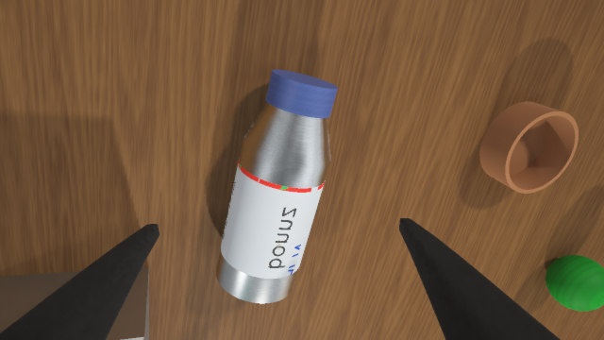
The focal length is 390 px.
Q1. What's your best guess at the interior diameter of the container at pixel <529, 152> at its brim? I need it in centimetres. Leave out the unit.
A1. 5

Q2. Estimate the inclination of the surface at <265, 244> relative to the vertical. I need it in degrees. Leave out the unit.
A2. 72

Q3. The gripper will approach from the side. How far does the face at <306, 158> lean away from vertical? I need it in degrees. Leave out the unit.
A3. 68

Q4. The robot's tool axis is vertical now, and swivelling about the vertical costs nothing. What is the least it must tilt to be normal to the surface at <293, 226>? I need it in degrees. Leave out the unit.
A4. 12

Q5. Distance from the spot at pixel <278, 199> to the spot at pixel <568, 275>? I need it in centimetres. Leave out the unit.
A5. 26

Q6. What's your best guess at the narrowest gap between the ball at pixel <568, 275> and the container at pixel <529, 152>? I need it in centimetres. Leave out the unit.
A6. 9

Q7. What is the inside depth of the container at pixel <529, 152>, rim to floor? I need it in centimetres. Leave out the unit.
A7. 2

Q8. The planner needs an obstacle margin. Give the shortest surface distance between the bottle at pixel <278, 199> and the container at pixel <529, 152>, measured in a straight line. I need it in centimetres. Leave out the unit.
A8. 11

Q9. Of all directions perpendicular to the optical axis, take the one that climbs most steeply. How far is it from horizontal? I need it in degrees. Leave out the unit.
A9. 31

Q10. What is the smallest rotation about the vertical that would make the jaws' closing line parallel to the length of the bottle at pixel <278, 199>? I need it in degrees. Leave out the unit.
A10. 74

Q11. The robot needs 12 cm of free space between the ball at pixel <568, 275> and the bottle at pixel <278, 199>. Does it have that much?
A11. Yes

